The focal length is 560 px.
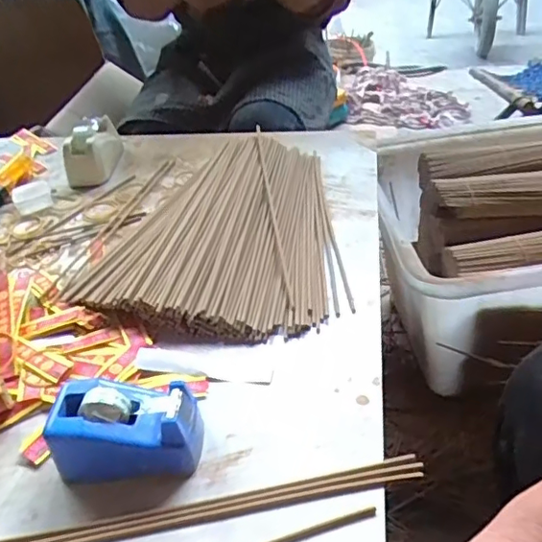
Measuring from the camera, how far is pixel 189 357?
480 mm

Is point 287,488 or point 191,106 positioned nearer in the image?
point 287,488

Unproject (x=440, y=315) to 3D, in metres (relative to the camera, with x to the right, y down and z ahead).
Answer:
(0.244, 0.063, 0.803)

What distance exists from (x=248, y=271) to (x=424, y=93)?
1584mm

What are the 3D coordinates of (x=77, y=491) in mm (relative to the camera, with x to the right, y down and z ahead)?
(-136, 155, 399)

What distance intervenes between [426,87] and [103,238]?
1.59 metres

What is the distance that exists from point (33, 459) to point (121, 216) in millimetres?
339

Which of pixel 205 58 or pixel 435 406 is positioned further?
pixel 205 58

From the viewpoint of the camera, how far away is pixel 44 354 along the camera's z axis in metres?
0.50

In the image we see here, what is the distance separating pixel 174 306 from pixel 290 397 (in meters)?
0.14

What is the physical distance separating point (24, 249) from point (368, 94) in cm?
153.3

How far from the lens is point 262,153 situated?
2.275 ft

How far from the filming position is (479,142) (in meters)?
1.01

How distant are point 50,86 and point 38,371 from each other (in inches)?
33.72

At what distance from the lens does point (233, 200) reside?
63.2cm

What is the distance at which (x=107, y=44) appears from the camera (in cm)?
143.3

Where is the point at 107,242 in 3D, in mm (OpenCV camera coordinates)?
(-187, -33, 647)

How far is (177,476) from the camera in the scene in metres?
0.40

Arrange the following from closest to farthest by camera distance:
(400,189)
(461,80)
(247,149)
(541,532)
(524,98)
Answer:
(541,532) → (247,149) → (400,189) → (524,98) → (461,80)

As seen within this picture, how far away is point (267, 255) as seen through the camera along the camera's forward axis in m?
0.56

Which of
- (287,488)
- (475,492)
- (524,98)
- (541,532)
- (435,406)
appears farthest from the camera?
(524,98)

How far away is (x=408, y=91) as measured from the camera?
1.94 metres
